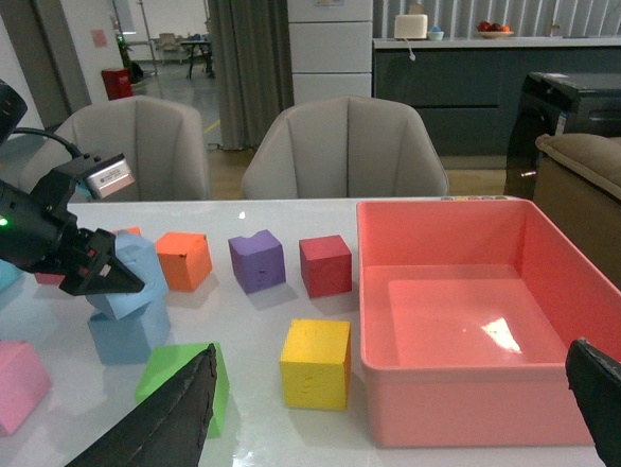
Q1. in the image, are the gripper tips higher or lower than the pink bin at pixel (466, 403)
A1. higher

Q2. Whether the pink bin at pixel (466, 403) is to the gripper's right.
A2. yes

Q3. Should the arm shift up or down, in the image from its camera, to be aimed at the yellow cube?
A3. down

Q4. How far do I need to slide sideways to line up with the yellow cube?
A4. left by 30 mm

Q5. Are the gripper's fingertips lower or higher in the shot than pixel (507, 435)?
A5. higher

